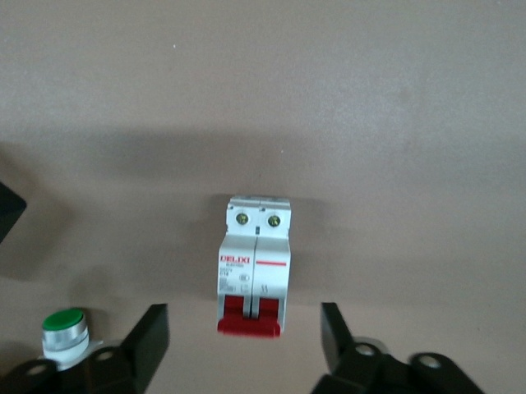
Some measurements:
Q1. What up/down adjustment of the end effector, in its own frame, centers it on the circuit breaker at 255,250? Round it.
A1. In the gripper frame, the vertical correction needed to align with the circuit breaker at 255,250 is 3 cm up.

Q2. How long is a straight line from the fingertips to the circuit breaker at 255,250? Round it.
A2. The fingertips are 3 cm from the circuit breaker at 255,250.

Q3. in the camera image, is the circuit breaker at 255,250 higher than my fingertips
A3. Yes.

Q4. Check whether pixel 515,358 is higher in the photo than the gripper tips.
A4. No.

